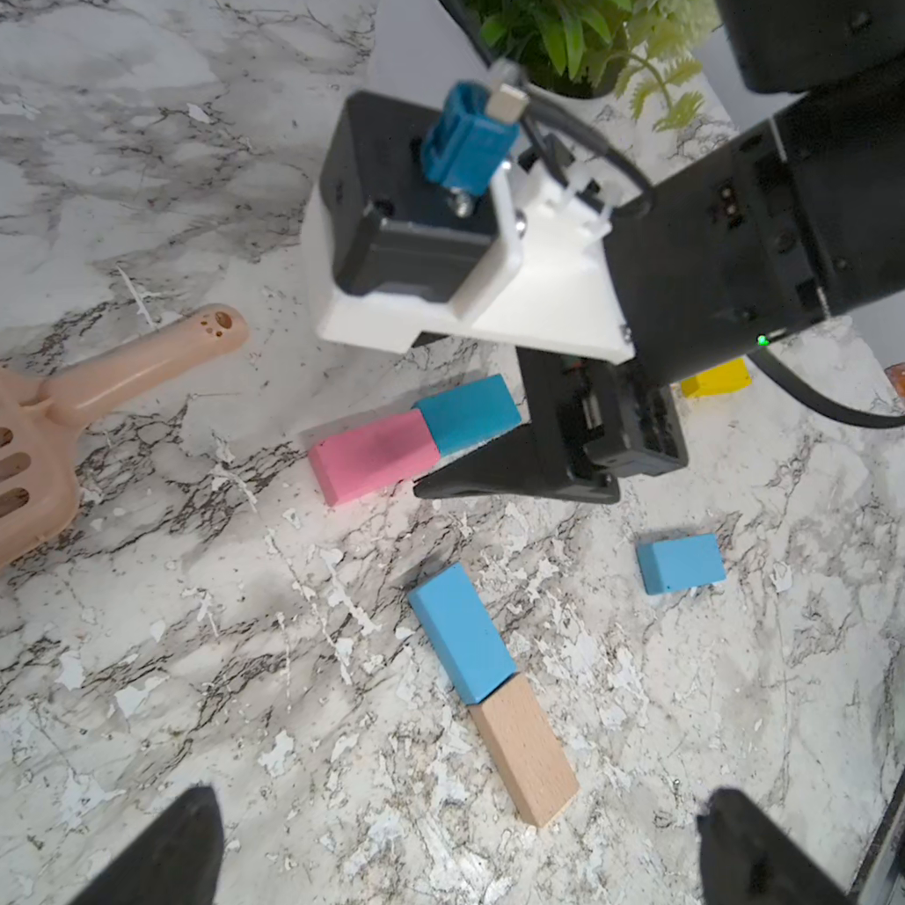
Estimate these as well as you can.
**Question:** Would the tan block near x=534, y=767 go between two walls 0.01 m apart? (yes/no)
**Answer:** No

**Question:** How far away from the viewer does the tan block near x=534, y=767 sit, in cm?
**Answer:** About 28.0 cm

